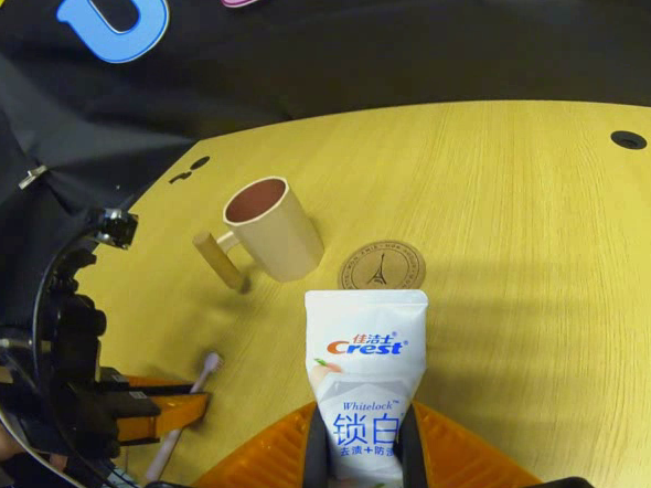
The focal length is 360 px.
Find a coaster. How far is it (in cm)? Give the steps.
Location: (382, 267)
Endpoints: (342, 264), (424, 264)
Span in pixels = 424 - 342 = 82 px
Physical span: about 8.6 cm
Distance from the camera = focal length * physical span / span in pixels = 360 * 8.6 / 82 = 37.8 cm
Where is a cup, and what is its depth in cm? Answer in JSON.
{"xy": [273, 227], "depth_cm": 33.9}
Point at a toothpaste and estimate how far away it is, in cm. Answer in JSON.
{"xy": [364, 378], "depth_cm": 13.0}
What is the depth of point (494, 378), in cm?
23.4
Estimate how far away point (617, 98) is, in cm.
41.0
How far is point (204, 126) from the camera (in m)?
0.76
